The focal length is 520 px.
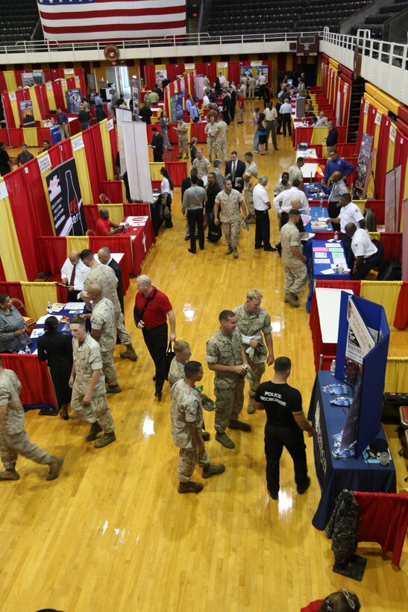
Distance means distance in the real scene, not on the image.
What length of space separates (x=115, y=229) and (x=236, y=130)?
1348 cm

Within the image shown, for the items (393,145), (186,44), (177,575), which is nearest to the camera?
(177,575)

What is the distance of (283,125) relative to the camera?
1973 cm

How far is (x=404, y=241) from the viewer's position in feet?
25.4

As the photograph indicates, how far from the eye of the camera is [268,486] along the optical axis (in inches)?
189

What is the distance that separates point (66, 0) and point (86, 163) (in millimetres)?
21540

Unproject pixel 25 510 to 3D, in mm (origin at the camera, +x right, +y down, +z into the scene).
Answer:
(-1667, 1915, 4879)

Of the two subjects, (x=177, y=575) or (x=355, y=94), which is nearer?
(x=177, y=575)

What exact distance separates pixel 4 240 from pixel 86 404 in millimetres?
4081

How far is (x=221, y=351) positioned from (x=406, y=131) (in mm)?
6043

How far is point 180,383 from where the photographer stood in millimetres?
4395

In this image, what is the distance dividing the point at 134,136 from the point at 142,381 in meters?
5.61

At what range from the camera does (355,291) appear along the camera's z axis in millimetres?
6992

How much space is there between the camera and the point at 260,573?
4.20 meters

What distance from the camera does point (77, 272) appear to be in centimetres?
742

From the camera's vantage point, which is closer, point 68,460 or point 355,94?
point 68,460

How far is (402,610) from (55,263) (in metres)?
7.53

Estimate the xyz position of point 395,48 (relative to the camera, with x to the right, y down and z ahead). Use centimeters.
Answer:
(476, -638, 1296)

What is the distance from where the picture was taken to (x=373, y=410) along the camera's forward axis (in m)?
4.23

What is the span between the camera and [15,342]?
634 cm

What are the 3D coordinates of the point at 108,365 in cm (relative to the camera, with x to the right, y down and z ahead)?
(-114, 71, 621)

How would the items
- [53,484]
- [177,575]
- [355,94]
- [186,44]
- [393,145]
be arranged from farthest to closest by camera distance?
[186,44] > [355,94] > [393,145] > [53,484] > [177,575]

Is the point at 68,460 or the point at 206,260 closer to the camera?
the point at 68,460
